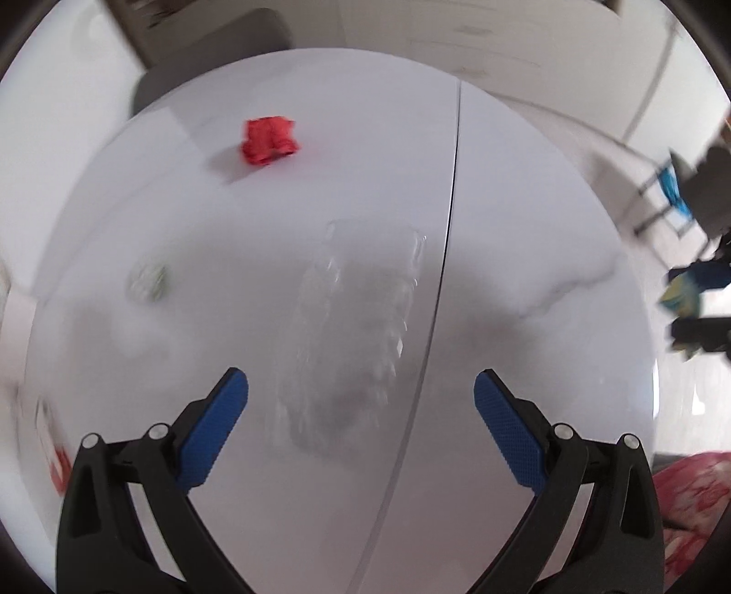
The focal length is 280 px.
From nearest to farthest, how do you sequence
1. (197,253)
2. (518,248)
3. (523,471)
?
(523,471), (518,248), (197,253)

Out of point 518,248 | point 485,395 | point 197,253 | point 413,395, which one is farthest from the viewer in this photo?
point 197,253

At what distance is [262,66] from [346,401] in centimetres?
49.4

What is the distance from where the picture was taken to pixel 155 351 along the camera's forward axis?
18.5 cm

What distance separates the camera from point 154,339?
189 mm

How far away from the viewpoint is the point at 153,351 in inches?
7.30

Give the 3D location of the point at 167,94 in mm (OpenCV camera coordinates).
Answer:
(-414, -437, 374)

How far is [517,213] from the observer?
18.6 centimetres

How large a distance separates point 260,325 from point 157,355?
104 mm

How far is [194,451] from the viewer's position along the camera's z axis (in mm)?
62

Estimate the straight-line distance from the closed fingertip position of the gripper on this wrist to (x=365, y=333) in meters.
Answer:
0.04

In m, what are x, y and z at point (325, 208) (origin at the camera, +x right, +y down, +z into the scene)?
(-0.026, -0.067, 0.204)

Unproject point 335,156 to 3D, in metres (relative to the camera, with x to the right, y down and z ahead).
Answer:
(-0.022, -0.123, 0.222)

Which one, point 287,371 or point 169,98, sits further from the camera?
point 169,98

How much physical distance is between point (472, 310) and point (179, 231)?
0.26 meters

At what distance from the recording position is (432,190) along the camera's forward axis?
0.20 m

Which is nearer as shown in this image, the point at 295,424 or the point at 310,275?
the point at 295,424

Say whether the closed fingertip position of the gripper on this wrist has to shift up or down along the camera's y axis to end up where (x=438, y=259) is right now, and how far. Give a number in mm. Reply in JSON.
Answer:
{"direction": "up", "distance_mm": 60}

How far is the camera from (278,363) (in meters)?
0.17

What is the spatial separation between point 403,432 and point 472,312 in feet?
0.28

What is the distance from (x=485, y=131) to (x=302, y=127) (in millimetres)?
182

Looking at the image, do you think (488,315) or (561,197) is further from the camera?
(561,197)

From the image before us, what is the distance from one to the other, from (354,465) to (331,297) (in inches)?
4.24

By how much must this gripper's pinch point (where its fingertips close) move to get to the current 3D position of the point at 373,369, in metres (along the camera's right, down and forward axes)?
(0.008, 0.008, 0.034)

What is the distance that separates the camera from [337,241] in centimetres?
19.4

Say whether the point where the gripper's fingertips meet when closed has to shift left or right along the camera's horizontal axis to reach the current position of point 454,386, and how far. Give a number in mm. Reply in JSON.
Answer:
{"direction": "right", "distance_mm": 56}

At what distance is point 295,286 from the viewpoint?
18.7 cm
